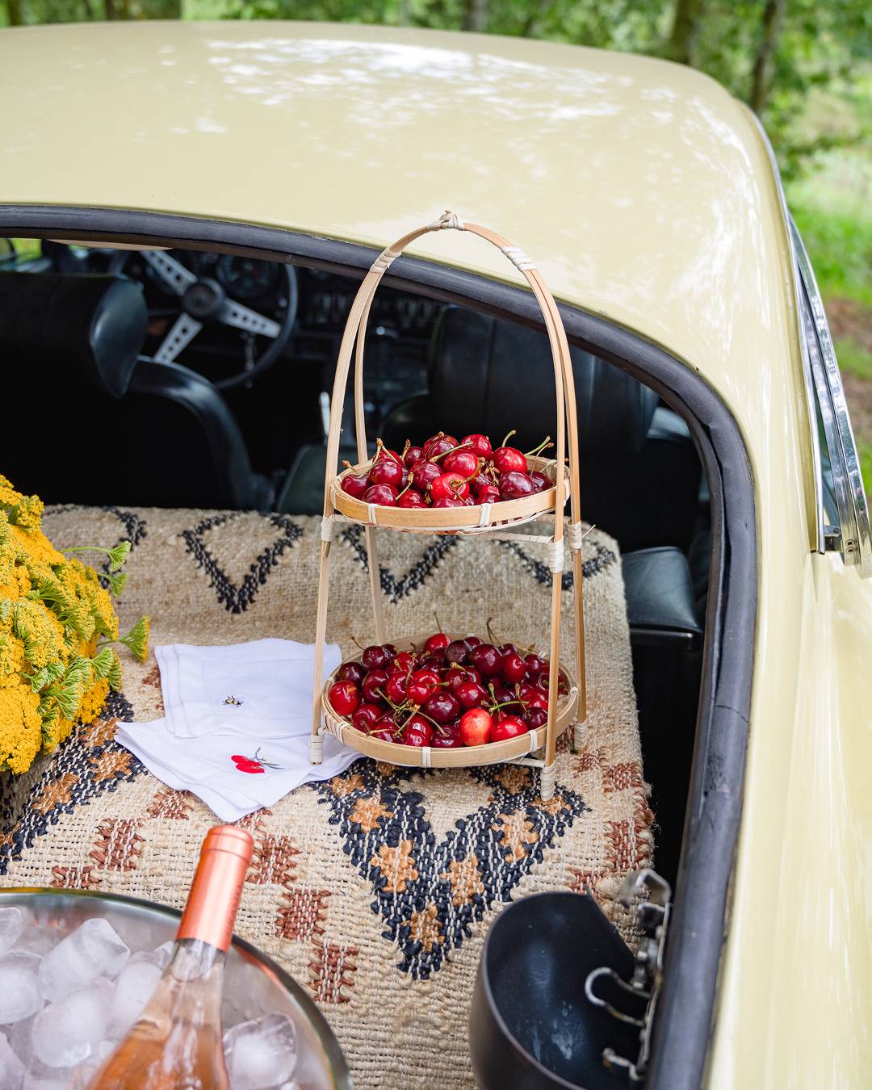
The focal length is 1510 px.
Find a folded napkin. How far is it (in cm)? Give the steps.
Position in the image: (236, 724)
Endpoints: (118, 741), (310, 713)
Size in the image = √((310 - 118)² + (741 - 713)²) = 194 px
Real size ≈ 15.6 cm
Depth = focal length · real size / size in the image = 1510 · 15.6 / 194 = 121.4 cm
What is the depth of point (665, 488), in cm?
171.6
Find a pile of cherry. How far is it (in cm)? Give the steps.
Position in the image: (444, 693)
Endpoints: (329, 693), (563, 691)
Size in the image = √((563 - 329)² + (693 - 691)²) = 234 px
Real size ≈ 18.1 cm
Depth = focal length · real size / size in the image = 1510 · 18.1 / 234 = 116.8 cm
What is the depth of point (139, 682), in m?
1.285
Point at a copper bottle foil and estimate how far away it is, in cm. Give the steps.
Position in the image: (217, 886)
Endpoints: (202, 941), (233, 825)
Size in the image = √((233 - 202)² + (941 - 825)²) = 120 px
Real size ≈ 6.1 cm
Depth = focal length · real size / size in the image = 1510 · 6.1 / 120 = 76.8 cm
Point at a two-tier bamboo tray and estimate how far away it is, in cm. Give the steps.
Position in the image: (464, 526)
Endpoints: (447, 211), (464, 765)
Size in the image = √((464 - 447)² + (765 - 211)²) = 554 px
Real size ≈ 40.4 cm
Depth = focal length · real size / size in the image = 1510 · 40.4 / 554 = 110.1 cm
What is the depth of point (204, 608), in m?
1.404
